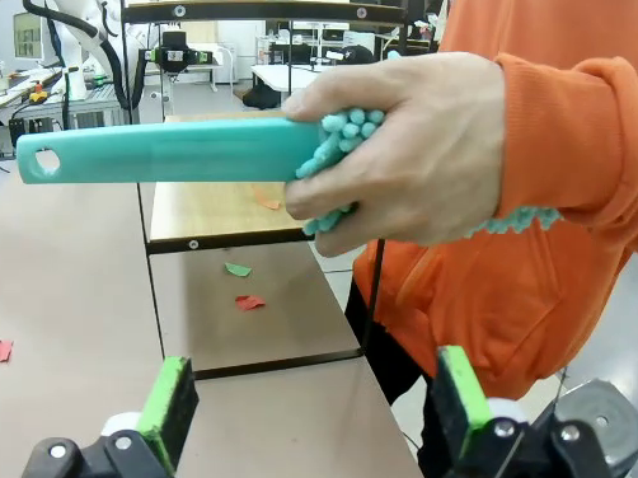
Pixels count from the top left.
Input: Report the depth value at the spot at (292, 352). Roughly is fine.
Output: Approximately 19 inches.
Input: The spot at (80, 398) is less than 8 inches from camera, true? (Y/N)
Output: N
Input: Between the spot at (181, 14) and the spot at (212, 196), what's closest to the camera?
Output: The spot at (181, 14), I think.
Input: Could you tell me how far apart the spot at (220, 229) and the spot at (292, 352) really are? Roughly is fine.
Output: Estimated: 7 inches.
